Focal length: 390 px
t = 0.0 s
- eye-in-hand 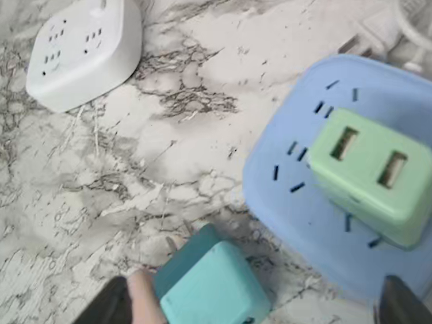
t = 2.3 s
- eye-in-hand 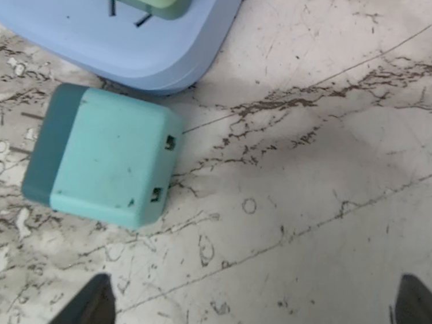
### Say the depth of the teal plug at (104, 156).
5.5 inches

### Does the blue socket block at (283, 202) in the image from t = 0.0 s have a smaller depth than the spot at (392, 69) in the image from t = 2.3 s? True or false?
False

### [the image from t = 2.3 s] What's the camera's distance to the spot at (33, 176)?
5.7 inches

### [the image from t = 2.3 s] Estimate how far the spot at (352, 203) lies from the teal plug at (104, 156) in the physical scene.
3.6 inches

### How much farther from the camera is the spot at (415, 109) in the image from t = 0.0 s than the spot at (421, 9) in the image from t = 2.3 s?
1.1 inches

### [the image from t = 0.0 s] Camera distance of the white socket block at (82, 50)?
12.5 inches

